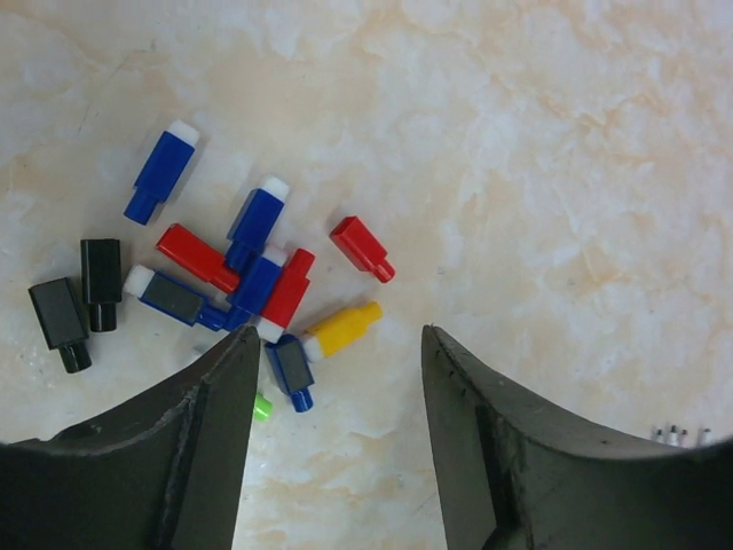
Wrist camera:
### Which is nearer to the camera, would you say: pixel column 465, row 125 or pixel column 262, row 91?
pixel column 262, row 91

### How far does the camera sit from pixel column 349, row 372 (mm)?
234

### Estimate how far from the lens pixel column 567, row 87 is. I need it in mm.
299

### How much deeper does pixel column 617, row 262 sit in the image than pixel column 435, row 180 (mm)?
76

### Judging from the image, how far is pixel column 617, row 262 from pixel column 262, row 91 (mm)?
251

